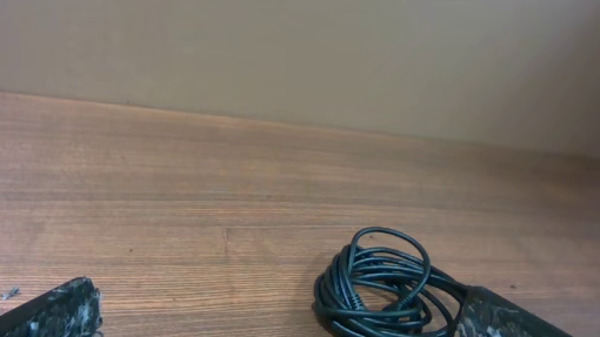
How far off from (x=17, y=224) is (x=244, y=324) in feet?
0.72

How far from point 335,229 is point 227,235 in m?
0.12

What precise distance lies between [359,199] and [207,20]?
0.33 metres

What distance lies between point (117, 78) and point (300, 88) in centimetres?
28.6

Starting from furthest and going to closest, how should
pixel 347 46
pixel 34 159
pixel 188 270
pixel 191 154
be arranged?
pixel 347 46 > pixel 191 154 > pixel 34 159 > pixel 188 270

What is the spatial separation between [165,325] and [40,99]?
16.86 inches

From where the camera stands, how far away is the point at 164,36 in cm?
54.2

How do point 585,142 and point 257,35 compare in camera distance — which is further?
point 585,142

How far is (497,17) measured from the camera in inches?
25.91

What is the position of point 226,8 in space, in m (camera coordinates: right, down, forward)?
(-0.106, -0.230, 0.543)

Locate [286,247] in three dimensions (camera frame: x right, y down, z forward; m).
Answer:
(-0.014, 0.080, 0.386)

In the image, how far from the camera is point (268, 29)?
57.5cm

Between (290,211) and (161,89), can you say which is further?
(161,89)

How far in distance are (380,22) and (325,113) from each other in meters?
0.17

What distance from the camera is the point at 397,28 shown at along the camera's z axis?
24.63 inches

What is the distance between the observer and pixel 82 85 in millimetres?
548

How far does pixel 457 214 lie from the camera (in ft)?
1.74

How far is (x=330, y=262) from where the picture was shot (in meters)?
0.38

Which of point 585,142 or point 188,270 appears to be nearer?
point 188,270

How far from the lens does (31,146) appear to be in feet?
1.40

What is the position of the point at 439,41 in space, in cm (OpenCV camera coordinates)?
(23.7, -21.7, 65.7)

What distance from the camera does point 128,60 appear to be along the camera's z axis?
1.793ft

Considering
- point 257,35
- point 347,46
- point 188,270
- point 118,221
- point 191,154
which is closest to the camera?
point 188,270
